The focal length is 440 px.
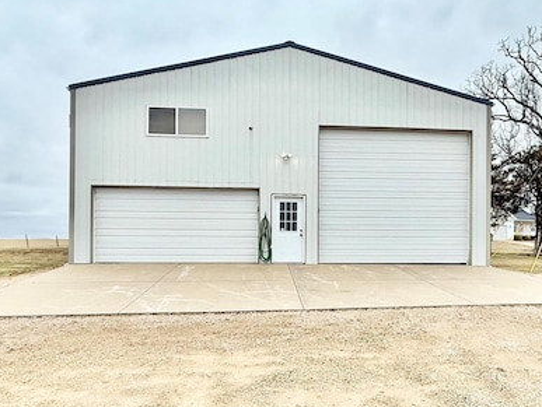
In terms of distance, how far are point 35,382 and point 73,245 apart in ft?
30.5

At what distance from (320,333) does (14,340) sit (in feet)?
11.1

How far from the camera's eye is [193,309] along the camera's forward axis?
20.9 ft

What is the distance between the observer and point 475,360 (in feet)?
12.8

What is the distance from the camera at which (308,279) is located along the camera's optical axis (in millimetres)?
9398

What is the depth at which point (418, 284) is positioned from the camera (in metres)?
8.65

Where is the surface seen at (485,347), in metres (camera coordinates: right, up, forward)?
(2.24, -1.50, 4.29)

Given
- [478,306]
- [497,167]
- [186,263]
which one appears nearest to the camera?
[478,306]

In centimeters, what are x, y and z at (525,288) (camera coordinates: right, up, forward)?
(497, -166, 808)

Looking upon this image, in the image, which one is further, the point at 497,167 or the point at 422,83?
the point at 497,167

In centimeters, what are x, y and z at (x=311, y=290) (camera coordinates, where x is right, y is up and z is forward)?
(76, -162, 800)

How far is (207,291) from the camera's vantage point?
7871mm

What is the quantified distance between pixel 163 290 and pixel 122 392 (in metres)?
4.78

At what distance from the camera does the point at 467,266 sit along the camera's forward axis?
1195 cm

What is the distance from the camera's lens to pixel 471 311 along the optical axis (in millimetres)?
6158

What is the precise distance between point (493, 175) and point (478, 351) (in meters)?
18.9

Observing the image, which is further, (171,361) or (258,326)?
(258,326)

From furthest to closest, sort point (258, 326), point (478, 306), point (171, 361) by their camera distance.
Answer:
point (478, 306) > point (258, 326) > point (171, 361)

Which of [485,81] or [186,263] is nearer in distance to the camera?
[186,263]

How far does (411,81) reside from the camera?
41.6ft

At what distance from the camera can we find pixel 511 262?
51.3 feet

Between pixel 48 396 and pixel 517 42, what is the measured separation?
84.5 ft

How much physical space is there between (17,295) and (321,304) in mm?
5058
